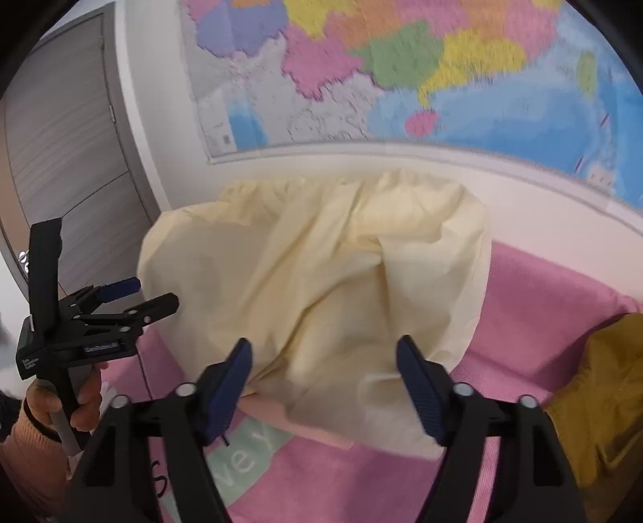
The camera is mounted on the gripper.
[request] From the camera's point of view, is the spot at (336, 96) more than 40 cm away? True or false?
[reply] false
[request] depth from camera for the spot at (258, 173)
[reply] 34.0 cm, roughly.
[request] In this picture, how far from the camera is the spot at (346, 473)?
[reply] Around 13.9 cm.
